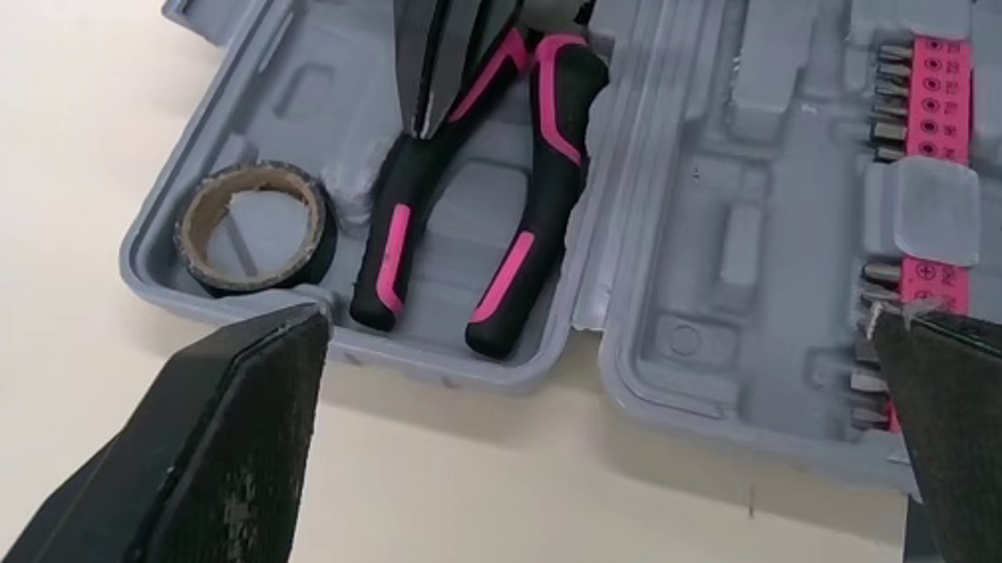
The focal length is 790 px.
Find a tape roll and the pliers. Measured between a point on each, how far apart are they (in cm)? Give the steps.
Tape roll: pixel (207, 211), depth ≈ 22.0 cm
Pliers: pixel (565, 80), depth ≈ 22.7 cm
Gap in the image plane ≈ 10.8 cm
Depth gap = 22.7 - 22.0 = 0.7 cm
Distance = √(gap in the image plane² + depth gap²) = √(10.8² + 0.7²) = 10.8 cm
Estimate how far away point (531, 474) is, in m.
0.20
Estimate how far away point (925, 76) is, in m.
0.22
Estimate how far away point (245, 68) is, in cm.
24.0
